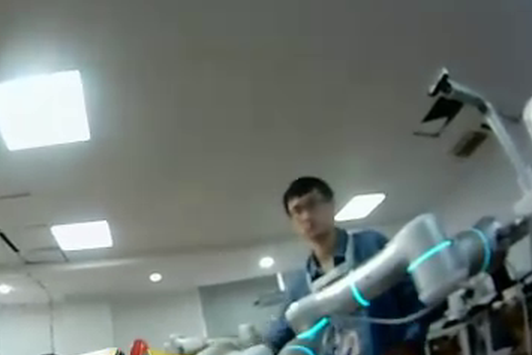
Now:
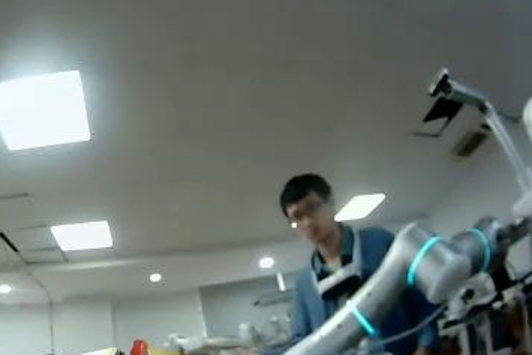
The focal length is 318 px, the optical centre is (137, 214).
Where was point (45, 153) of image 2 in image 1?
[45, 153]
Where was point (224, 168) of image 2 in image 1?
[223, 168]
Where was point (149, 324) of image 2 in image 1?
[148, 324]
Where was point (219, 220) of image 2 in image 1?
[219, 221]
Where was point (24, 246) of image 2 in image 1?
[24, 246]
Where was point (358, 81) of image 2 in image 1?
[358, 81]
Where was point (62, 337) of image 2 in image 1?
[62, 337]
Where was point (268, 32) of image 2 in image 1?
[268, 32]
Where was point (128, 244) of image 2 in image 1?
[127, 245]
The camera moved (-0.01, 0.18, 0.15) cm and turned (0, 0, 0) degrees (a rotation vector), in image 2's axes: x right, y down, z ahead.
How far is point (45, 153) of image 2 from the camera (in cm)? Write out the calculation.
In image 1: (45, 153)
Lens distortion: small
Without the rotation = (45, 153) rotated by (0, 0, 0) degrees = (45, 153)
Disparity in x = 45 − 45 = 0 px, too small to triangulate
Estimated depth ≈ 220.0 cm
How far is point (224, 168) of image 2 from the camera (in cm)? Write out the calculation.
In image 1: (223, 168)
Lens distortion: small
Without the rotation = (223, 168) rotated by (0, 0, 0) degrees = (223, 168)
Disparity in x = 223 − 224 = -1 px, too small to triangulate
Estimated depth ≈ 264.5 cm
